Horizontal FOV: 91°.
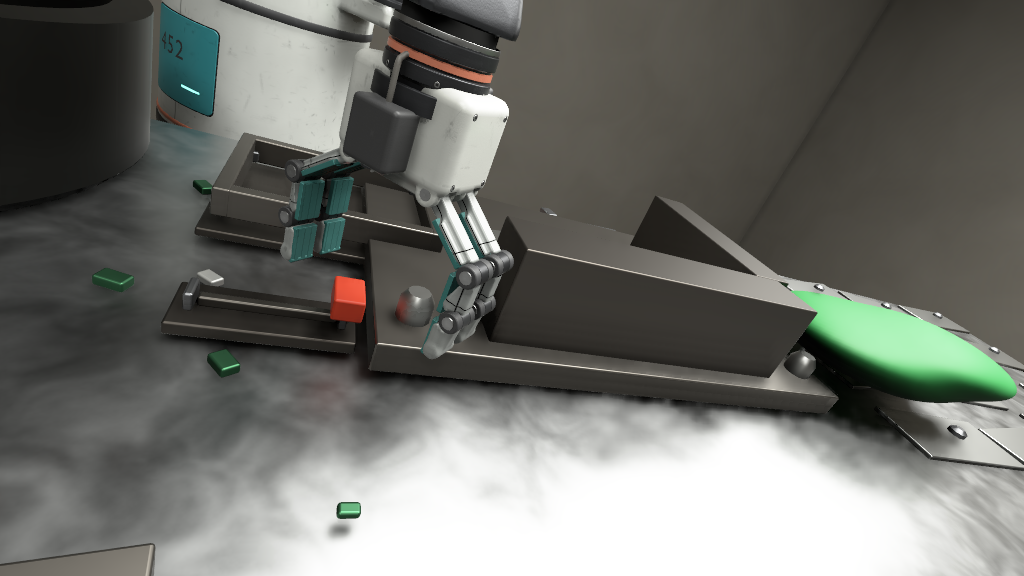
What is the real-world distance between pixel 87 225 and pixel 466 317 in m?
0.323

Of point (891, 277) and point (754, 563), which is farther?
point (891, 277)

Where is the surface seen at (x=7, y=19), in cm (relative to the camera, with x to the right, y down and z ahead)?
(-31.9, -17.0, 32.0)

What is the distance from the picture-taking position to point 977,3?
2471mm

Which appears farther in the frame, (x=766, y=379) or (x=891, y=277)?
(x=891, y=277)

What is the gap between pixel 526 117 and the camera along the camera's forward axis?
2.678 metres

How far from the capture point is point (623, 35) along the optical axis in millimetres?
2582

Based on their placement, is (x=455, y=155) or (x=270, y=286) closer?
(x=455, y=155)

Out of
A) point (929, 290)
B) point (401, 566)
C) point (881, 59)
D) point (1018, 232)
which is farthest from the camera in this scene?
point (881, 59)

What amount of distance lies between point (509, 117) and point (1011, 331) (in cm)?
244.8

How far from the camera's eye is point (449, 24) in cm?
26.2

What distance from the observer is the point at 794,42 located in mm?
2849

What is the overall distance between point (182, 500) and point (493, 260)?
20.4 cm

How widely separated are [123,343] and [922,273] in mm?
3147

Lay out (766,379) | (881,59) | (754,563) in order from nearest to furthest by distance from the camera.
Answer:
(754,563)
(766,379)
(881,59)

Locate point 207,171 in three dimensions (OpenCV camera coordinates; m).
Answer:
(-0.329, -0.126, 0.547)

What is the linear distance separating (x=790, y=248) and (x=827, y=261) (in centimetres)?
26.7

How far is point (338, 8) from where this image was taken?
2.333 feet

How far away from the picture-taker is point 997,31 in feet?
7.802

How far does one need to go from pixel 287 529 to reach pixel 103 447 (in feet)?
0.334

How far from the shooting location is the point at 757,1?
2669 mm

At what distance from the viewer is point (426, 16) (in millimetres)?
262

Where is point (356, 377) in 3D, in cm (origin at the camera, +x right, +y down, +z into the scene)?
(-11.0, 6.4, 36.0)
